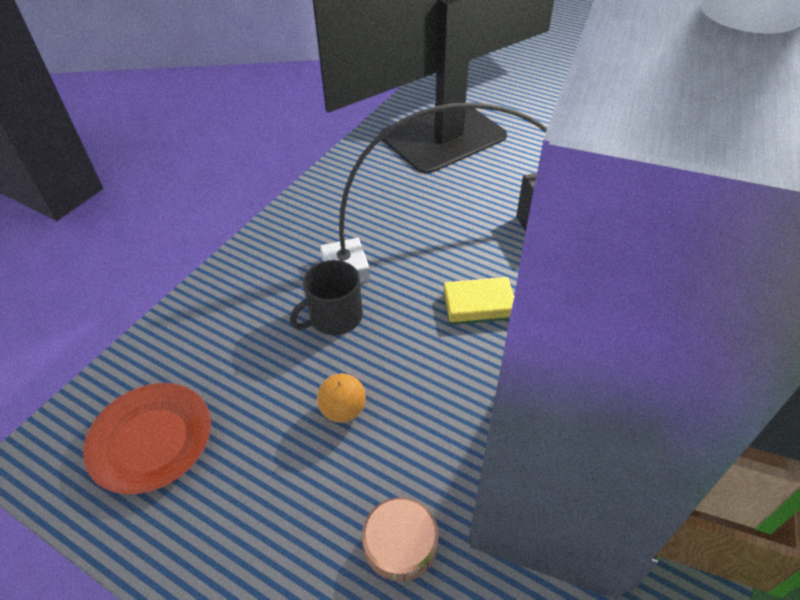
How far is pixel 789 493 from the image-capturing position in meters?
0.447

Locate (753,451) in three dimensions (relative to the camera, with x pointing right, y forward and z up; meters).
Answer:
(0.296, 0.515, -0.127)

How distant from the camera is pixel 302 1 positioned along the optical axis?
2.723 meters

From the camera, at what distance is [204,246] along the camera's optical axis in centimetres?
208.8

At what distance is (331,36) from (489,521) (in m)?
0.741

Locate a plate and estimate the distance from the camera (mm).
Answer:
(147, 438), 800 mm

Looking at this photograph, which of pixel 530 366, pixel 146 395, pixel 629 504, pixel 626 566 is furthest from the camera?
pixel 146 395

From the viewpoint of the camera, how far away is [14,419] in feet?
5.420

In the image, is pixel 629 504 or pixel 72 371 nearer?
pixel 629 504

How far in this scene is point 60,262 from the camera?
204.7cm

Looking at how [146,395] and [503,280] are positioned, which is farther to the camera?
[503,280]

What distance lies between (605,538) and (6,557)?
4.684ft

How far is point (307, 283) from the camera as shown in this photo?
2.950ft

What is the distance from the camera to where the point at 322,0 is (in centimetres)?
90.9

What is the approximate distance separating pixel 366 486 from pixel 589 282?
1.618 feet

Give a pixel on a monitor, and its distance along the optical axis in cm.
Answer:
(414, 50), 106.4 cm

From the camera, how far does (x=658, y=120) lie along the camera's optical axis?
31.1 cm

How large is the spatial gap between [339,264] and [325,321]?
0.289ft

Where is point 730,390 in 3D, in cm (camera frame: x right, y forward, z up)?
(20.2, 37.5, -5.5)
